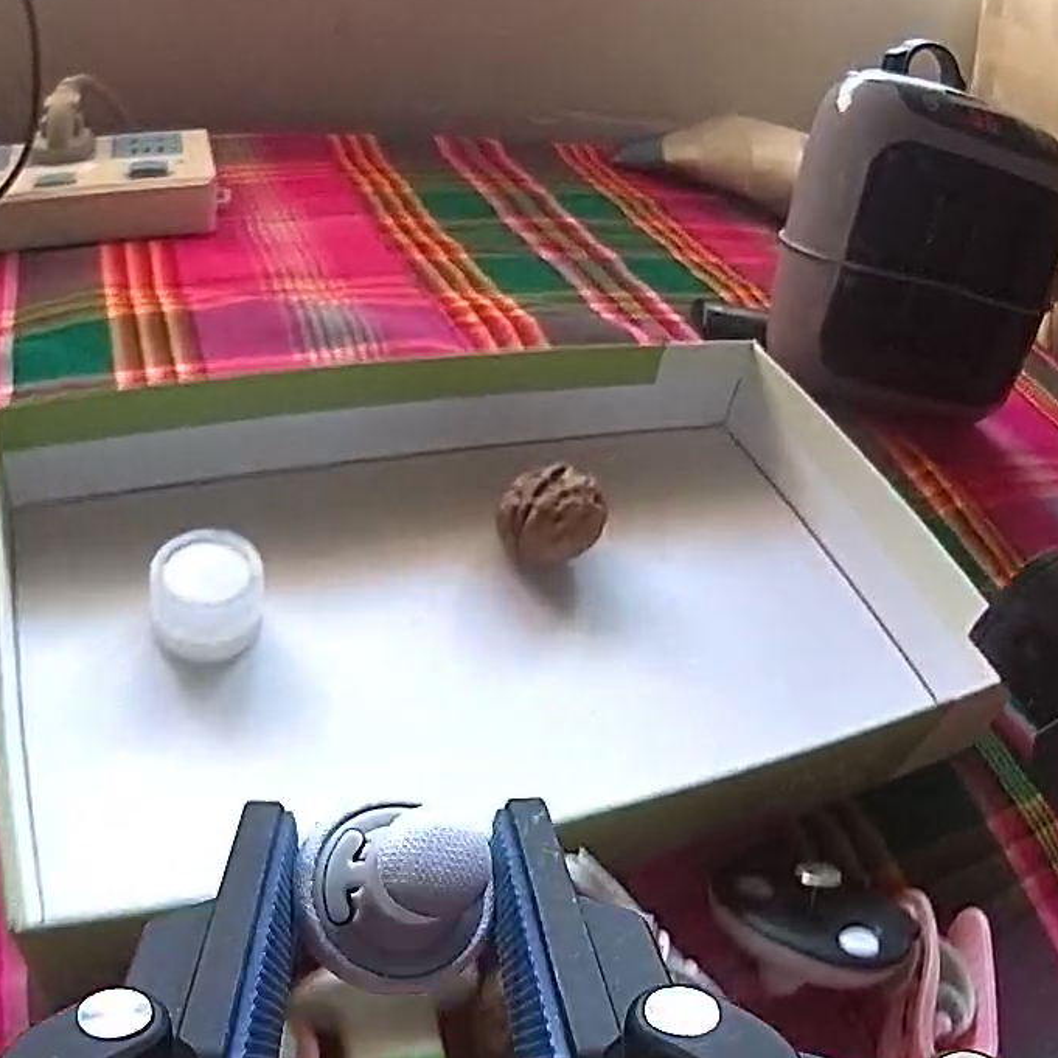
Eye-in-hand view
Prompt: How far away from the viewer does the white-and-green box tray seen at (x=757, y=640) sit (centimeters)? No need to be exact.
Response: 25 cm

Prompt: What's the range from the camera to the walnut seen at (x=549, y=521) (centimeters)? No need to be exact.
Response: 24 cm

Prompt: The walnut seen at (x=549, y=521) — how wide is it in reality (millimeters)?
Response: 29 mm

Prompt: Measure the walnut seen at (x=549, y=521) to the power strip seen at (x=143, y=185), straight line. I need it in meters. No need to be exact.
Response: 0.25 m

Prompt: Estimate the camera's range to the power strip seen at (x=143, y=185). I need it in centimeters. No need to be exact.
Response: 37 cm

